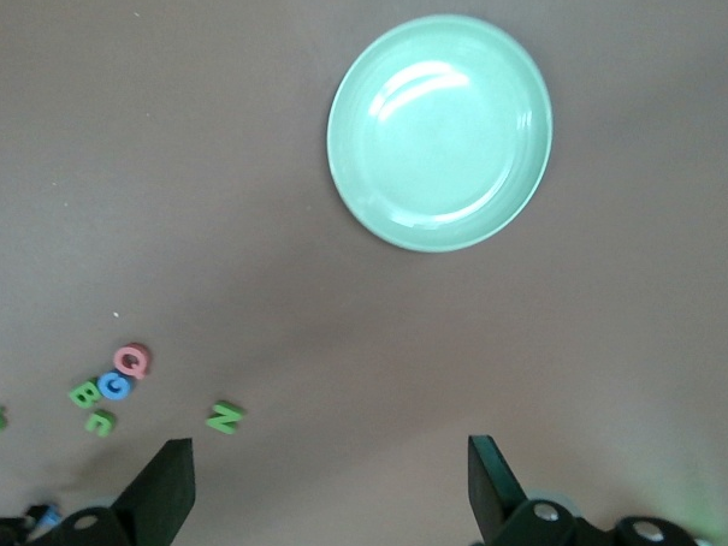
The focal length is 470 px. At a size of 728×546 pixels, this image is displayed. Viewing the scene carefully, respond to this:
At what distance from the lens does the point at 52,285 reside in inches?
18.11

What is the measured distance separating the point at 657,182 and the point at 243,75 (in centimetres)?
40.1

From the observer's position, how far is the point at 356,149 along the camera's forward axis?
42.6 cm

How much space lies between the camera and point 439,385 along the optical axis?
505 mm

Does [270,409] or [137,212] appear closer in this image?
[137,212]

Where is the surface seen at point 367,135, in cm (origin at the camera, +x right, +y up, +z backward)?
(0.3, 12.6, -42.5)

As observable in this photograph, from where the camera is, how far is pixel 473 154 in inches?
17.07

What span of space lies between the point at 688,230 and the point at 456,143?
0.828 feet

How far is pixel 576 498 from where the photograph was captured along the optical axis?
554 millimetres

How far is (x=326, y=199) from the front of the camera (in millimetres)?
444

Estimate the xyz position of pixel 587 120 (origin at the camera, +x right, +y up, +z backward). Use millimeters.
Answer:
(207, 141, -430)

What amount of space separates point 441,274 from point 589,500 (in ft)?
1.136

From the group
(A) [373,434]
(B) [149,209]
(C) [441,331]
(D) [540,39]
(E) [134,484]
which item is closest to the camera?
(E) [134,484]

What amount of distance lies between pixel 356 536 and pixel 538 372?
298mm

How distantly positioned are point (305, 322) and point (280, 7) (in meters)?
0.291

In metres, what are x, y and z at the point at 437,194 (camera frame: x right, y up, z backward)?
(0.069, 0.075, -0.443)

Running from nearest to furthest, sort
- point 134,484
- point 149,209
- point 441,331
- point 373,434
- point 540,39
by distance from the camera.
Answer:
point 134,484 → point 540,39 → point 149,209 → point 441,331 → point 373,434

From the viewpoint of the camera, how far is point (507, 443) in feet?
1.735

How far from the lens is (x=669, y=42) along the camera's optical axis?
0.413 meters

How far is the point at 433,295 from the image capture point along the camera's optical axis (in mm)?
475

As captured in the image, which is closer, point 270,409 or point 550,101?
point 550,101

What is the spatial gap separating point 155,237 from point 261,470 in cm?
28.7
